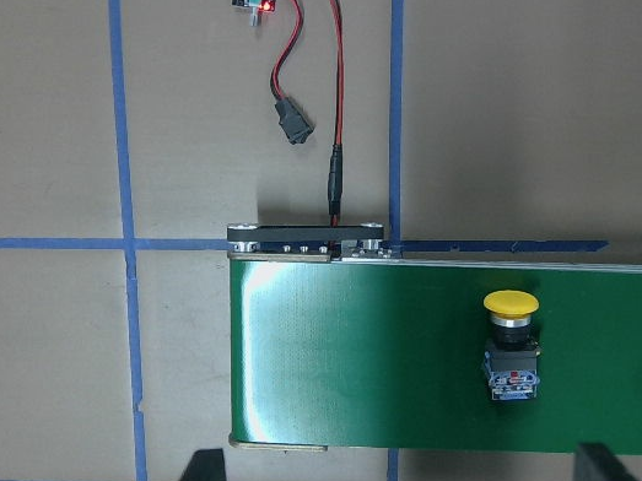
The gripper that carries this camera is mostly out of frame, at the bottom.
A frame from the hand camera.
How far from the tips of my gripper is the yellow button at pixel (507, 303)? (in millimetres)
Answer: ~280 millimetres.
